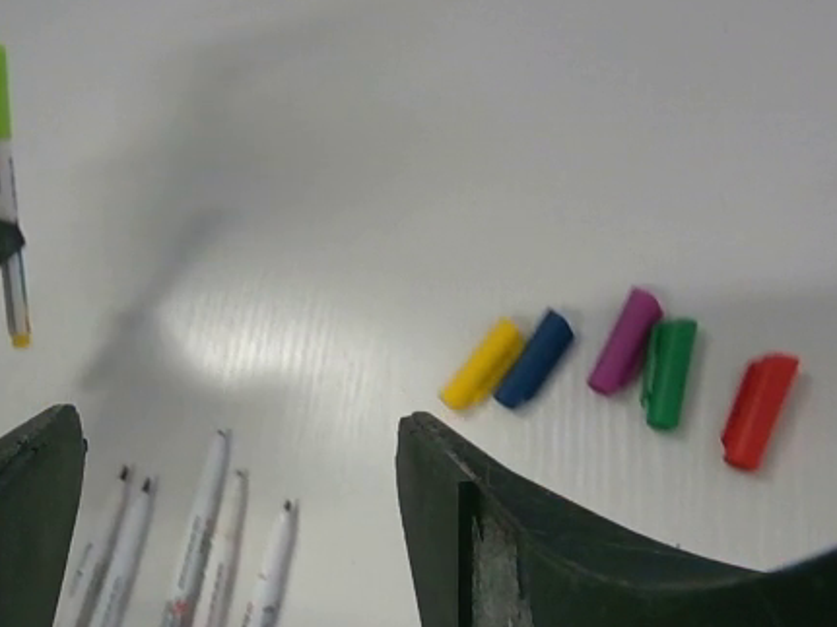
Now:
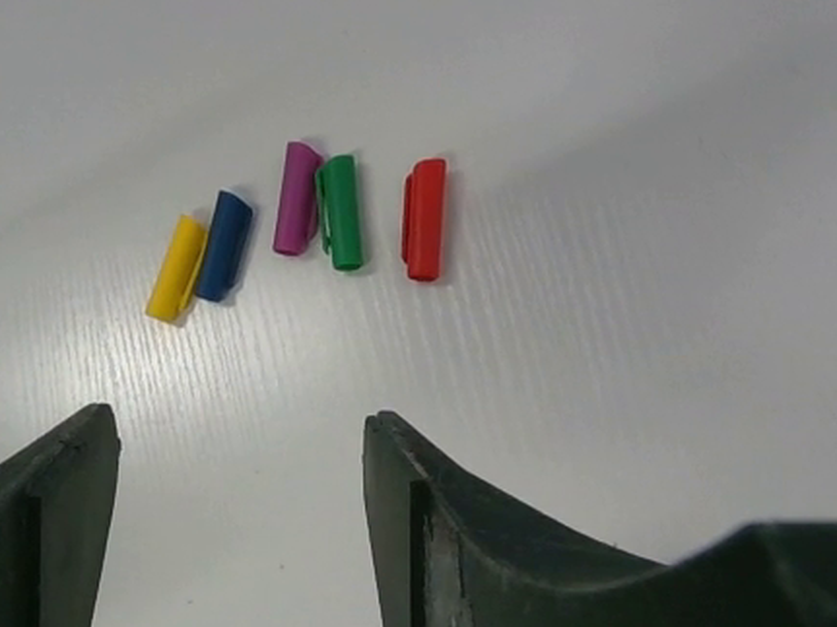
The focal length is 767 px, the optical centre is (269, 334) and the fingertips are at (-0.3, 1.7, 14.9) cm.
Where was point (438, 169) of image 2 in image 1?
[788, 367]
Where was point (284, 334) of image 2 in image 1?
[567, 466]
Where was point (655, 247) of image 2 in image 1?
out of view
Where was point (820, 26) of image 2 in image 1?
out of view
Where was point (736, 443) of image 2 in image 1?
out of view
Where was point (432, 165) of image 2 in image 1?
[783, 361]
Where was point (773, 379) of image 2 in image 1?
out of view
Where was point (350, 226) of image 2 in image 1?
[675, 388]
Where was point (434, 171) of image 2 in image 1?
[783, 367]
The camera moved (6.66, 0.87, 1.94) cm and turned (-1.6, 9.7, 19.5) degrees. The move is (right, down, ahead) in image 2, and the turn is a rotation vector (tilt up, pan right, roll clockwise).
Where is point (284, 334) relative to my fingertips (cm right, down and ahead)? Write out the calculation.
In image 1: (567, 466)
Lens distortion: small
Corrected for the turn = (567, 466) rotated by (1.6, -9.7, -19.5) degrees = (449, 358)
Disparity in x = 449 - 284 = 165 px
Pixels from centre = 449 - 269 = 180 px
Depth = (focal length × move right - pixels from centre × move ahead) / disparity = (767 × 6.66 - 180 × 1.94) / 165 = (5108.22 - 349.2) / 165 = 4759.02 / 165 = 28.8 cm
Right of the camera = (x - centre x) × depth / focal length = (284 - 269) × 28.8 / 767 = 0.6 cm
Down from the camera = (y - centre y) × depth / focal length = (334 - 334) × 28.8 / 767 = 0.0 cm
Offset = (right, down, depth) - fingertips = (0.6, 0.0, 28.8) - (-0.3, 1.7, 14.9) = (0.9, -1.7, 13.9) cm
If I closed now, would that point be between the fingertips? no
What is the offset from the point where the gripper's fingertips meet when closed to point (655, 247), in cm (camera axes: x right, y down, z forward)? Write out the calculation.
In image 1: out of view, so can't triangulate
Depth ≈ 24.1 cm
Right of the camera ≈ 12.3 cm
Down from the camera ≈ -2.8 cm
Offset = (right, down, depth) - fingertips = (12.3, -2.8, 24.1) - (-0.3, 1.7, 14.9) = (12.6, -4.5, 9.2) cm
If I closed now, would that point be between the fingertips? no
